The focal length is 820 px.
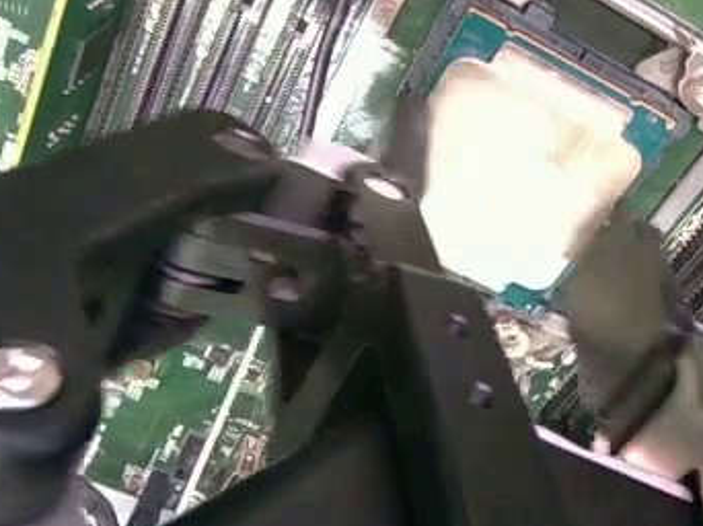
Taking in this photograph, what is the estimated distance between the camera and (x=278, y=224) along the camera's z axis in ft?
0.35

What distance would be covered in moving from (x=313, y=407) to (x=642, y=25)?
0.307 feet

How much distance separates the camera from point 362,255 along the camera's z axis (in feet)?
0.34

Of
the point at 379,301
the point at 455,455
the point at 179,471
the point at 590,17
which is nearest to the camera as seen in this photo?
the point at 455,455

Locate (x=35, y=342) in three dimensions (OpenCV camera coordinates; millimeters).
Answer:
(-25, 6, 69)

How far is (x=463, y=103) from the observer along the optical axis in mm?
149

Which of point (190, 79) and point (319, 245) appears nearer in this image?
point (319, 245)

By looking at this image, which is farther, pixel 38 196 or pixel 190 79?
pixel 190 79

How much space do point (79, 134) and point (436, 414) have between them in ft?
0.38

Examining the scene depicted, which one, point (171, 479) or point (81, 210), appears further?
point (171, 479)

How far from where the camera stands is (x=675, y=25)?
0.14m

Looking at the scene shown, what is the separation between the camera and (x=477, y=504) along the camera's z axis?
2.66 inches

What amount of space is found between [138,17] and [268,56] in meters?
0.02

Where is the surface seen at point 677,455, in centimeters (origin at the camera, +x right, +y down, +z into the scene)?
(4.1, 2.4, 9.8)

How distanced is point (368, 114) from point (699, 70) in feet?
0.21

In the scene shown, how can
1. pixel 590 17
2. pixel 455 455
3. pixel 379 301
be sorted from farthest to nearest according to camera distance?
1. pixel 590 17
2. pixel 379 301
3. pixel 455 455

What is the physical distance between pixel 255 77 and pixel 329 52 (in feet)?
0.05

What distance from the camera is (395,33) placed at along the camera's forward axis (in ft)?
0.49

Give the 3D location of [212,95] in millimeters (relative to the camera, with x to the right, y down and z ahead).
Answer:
(-27, -33, 163)

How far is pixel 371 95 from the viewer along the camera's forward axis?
0.16m

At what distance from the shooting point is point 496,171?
156 mm

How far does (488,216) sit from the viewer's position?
16.3 centimetres

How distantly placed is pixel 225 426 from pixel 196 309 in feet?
0.40
